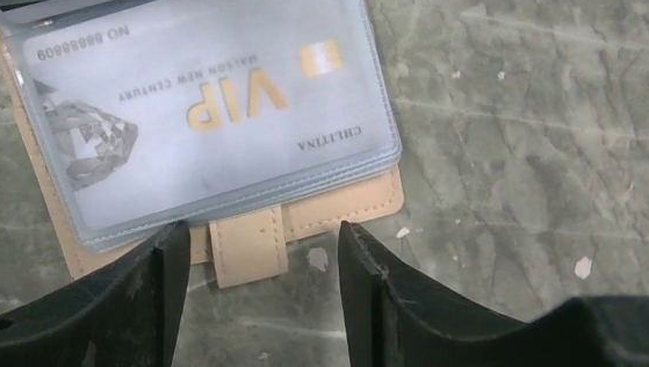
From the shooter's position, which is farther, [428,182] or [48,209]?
[428,182]

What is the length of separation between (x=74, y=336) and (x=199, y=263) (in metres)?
0.089

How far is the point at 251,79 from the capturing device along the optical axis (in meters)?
0.137

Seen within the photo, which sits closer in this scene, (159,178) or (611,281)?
(159,178)

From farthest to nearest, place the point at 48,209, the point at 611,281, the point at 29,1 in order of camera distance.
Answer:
the point at 611,281
the point at 48,209
the point at 29,1

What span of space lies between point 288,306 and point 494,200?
0.076 meters

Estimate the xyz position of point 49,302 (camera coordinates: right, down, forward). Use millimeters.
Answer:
(-47, 20, 83)

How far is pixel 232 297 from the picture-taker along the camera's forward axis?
0.528 feet

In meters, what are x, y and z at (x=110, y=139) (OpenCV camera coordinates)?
(-0.059, -0.012, 0.133)

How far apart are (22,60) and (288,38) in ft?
0.236

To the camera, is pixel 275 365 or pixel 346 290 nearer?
pixel 346 290

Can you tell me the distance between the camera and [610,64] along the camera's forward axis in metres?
0.169

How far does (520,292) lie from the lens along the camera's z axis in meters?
0.182

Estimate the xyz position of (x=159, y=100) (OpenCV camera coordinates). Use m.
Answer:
(-0.045, -0.023, 0.133)

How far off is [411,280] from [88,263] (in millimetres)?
102

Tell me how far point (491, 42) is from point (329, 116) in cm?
5.9

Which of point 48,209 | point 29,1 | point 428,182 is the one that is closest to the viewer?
point 29,1

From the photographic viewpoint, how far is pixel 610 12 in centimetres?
16.5

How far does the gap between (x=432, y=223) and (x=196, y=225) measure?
0.076 m

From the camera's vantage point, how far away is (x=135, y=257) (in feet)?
0.353

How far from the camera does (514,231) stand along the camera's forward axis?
17.6 centimetres

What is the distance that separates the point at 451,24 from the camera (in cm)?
15.6

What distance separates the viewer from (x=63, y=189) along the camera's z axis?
0.136 m
